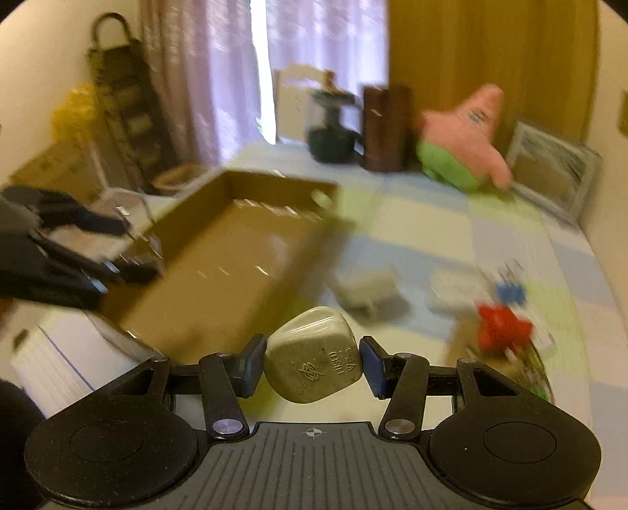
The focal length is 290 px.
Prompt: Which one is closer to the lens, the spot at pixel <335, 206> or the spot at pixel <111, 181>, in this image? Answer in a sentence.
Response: Between the spot at pixel <335, 206> and the spot at pixel <111, 181>, the one that comes first in depth is the spot at pixel <335, 206>.

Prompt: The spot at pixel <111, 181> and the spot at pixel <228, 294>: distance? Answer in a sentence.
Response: A string stretched from the spot at pixel <111, 181> to the spot at pixel <228, 294> would measure 188.2 centimeters.

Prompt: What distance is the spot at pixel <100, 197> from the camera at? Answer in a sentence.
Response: The estimated depth of the spot at pixel <100, 197> from the camera is 123.8 centimeters.

